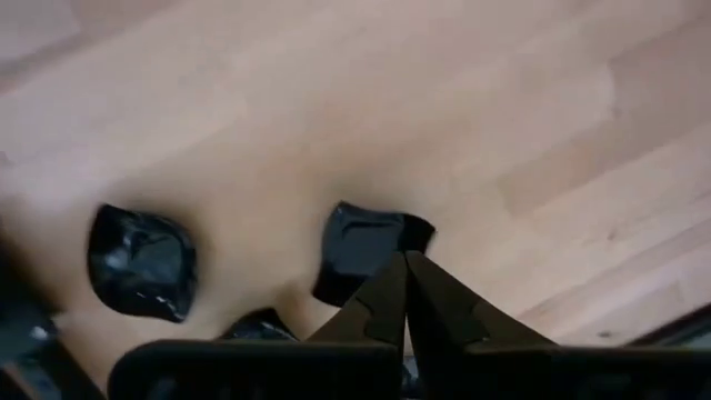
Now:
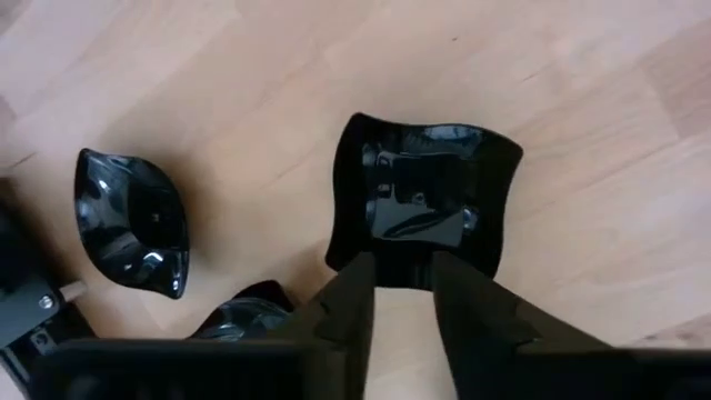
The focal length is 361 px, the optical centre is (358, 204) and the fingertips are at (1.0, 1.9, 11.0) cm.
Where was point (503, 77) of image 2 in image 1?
[424, 179]
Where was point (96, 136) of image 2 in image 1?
[101, 187]
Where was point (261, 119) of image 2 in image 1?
[258, 189]
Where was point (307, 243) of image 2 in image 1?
[286, 280]
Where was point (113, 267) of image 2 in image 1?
[123, 301]
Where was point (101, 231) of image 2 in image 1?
[121, 270]
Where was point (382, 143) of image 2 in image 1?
[353, 221]
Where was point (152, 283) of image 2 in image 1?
[159, 313]
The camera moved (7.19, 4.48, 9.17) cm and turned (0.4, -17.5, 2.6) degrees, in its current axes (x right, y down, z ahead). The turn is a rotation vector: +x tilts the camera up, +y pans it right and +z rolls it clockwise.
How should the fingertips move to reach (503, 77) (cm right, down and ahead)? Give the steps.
Same point in image 1: (424, 179)
Lens distortion: small
Without the rotation = (424, 179) rotated by (-0.4, 17.5, -2.6) degrees = (547, 173)
Parallax in y = 173 − 77 = 96 px
Pixels from centre = 173 − 204 = -31 px
Depth = (focal length × move down − pixels from centre × move ahead) / parallax = (361 × 4.48 − (-31) × 9.17) / 96 = (1617.28 − (-284.27)) / 96 = 1901.55 / 96 = 19.8 cm
Right of the camera = (x − centre x) × depth / focal length = (503 − 358) × 19.8 / 361 = 8.0 cm
Down from the camera = (y − centre y) × depth / focal length = (77 − 204) × 19.8 / 361 = -7.0 cm
Offset = (right, down, depth) − fingertips = (8.0, -7.0, 19.8) − (1.0, 1.9, 11.0) = (7.0, -8.9, 8.8) cm
Between the fingers? no
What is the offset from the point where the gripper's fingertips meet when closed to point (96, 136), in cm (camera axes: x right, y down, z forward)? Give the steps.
Same point in image 1: (101, 187)
Lens distortion: small
Without the rotation = (101, 187) rotated by (-0.4, 17.5, -2.6) degrees = (241, 200)
Parallax in x = 241 − 96 = 145 px
Pixels from centre = 241 − 358 = -117 px
Depth = (focal length × move right − pixels from centre × move ahead) / parallax = (361 × 7.19 − (-117) × 9.17) / 145 = (2595.59 − (-1072.89)) / 145 = 3668.48 / 145 = 25.3 cm
Right of the camera ≈ -18.7 cm
Down from the camera ≈ -4.9 cm
Offset = (right, down, depth) − fingertips = (-18.7, -4.9, 25.3) − (1.0, 1.9, 11.0) = (-19.7, -6.8, 14.3) cm
Between the fingers? no
